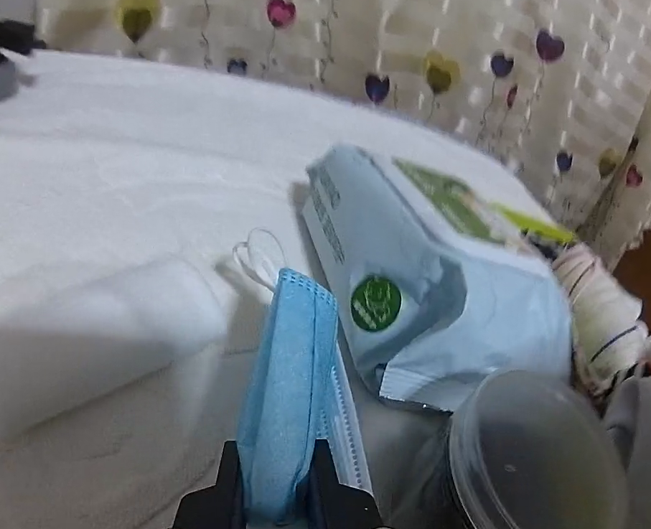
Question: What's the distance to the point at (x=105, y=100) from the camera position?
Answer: The point at (x=105, y=100) sits about 12.3 in away.

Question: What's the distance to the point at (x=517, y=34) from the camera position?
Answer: The point at (x=517, y=34) sits about 23.8 in away.

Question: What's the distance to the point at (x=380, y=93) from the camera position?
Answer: The point at (x=380, y=93) sits about 24.7 in away.

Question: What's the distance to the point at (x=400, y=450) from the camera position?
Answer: The point at (x=400, y=450) sits about 6.2 in away.

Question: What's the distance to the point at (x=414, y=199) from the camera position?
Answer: The point at (x=414, y=199) sits about 7.1 in away.

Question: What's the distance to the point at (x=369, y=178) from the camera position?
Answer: The point at (x=369, y=178) sits about 8.0 in away.

